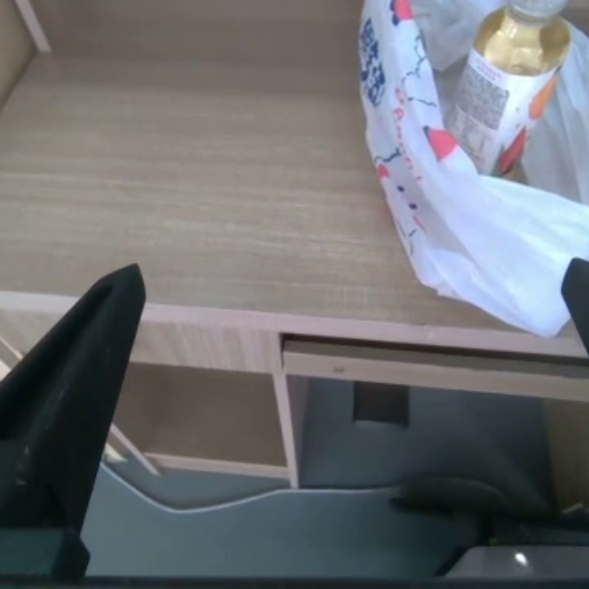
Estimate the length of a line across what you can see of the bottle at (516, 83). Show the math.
Physical span ~ 6.7 cm
Edge pixels: (467, 65), (550, 96)
Apparent span = sqrt((550 - 467)**2 + (96 - 65)**2) = 89 px
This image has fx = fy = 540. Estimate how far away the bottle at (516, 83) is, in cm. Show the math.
Distance = focal length * physical span / apparent span = 540 * 6.7 / 89 = 40.7 cm
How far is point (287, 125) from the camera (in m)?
0.526
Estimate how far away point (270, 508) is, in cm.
99.6
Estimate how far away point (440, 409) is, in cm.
109.8
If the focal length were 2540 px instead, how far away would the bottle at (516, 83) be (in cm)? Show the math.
Distance = focal length * physical span / apparent span = 2540 * 6.7 / 89 = 191.2 cm
